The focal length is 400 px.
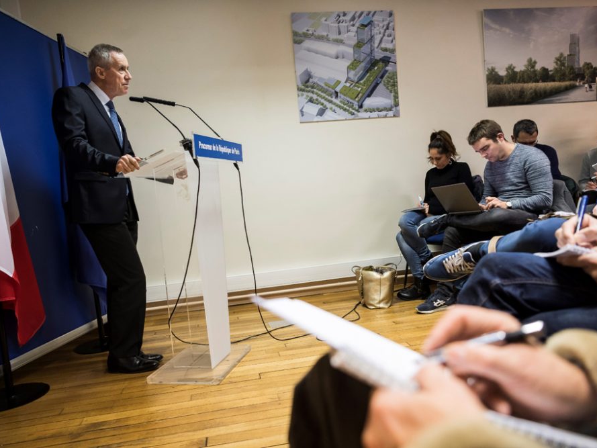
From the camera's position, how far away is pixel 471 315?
0.57 m

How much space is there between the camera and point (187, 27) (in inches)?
131

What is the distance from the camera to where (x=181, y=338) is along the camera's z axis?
6.62ft

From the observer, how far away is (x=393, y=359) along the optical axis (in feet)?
1.53

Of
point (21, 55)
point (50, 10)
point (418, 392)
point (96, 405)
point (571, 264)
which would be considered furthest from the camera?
point (50, 10)

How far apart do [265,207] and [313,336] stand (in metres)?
1.36

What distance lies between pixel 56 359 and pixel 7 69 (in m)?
1.69

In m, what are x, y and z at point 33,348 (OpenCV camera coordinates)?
(-1.49, 0.70, 2.20)

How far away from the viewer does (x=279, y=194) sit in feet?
11.6

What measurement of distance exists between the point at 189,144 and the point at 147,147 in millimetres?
1798

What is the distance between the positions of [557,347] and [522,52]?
3.98m

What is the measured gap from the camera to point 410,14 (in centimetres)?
358

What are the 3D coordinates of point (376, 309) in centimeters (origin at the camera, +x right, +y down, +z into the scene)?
(57, 63, 293)

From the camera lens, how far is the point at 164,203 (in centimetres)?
190

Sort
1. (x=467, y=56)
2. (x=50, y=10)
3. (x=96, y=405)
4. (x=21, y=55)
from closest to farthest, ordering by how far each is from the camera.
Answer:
(x=96, y=405)
(x=21, y=55)
(x=50, y=10)
(x=467, y=56)

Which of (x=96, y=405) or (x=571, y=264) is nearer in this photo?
(x=571, y=264)

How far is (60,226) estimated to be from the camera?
97.3 inches

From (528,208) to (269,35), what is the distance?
2422mm

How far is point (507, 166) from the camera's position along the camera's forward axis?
8.74 ft

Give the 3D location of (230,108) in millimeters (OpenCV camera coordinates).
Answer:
(-589, -990, 3416)

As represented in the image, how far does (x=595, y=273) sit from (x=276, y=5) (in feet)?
10.7

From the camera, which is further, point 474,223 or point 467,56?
point 467,56

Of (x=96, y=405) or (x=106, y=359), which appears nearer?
(x=96, y=405)
